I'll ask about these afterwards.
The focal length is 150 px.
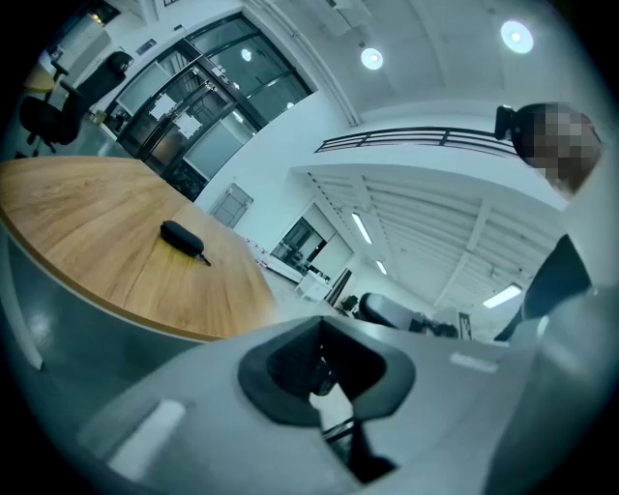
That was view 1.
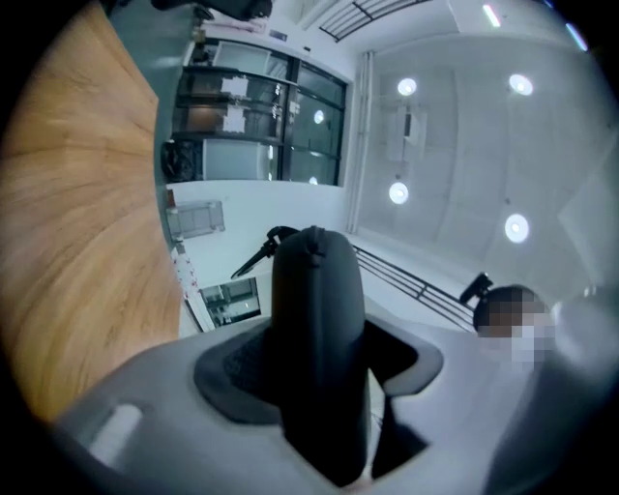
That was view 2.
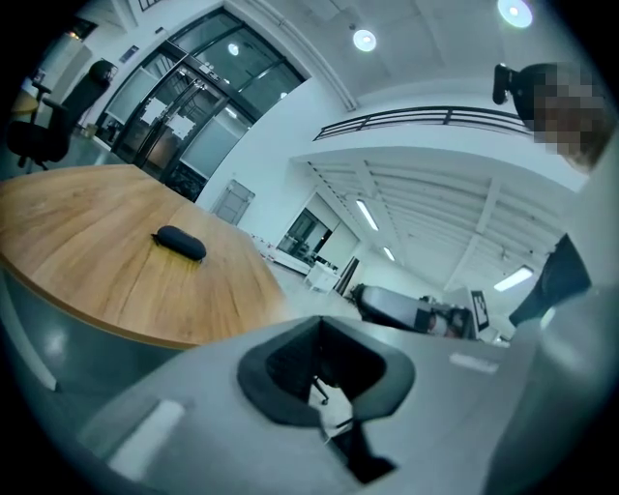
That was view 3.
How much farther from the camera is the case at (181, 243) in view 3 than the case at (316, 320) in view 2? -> 0.8 ft.
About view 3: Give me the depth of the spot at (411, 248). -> 11.5 ft.
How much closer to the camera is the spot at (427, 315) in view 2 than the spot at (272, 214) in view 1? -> 7.4 ft.
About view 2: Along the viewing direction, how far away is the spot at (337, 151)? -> 13.1 ft.
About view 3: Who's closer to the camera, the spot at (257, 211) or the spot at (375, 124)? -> The spot at (375, 124).
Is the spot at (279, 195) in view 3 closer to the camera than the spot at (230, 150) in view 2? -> No.
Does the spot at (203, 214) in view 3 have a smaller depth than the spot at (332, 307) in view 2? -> No.
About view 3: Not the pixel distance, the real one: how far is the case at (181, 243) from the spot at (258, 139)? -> 11.2 ft.
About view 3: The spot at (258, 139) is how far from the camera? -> 8.8 ft.
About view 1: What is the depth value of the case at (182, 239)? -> 1.2 ft.
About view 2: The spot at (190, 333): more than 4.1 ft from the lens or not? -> Yes.
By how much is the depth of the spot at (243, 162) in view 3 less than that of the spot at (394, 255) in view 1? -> 3.3 ft.
